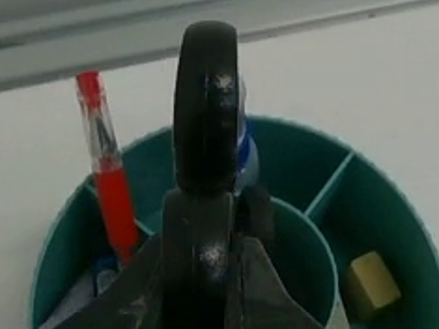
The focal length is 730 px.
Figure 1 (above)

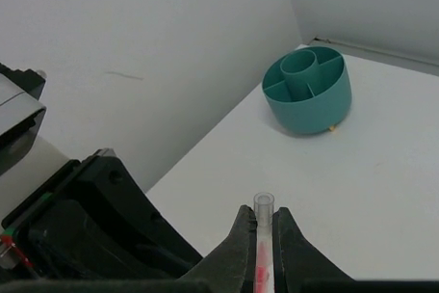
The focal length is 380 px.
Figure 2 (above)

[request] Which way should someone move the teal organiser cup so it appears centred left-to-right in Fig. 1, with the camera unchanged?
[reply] left
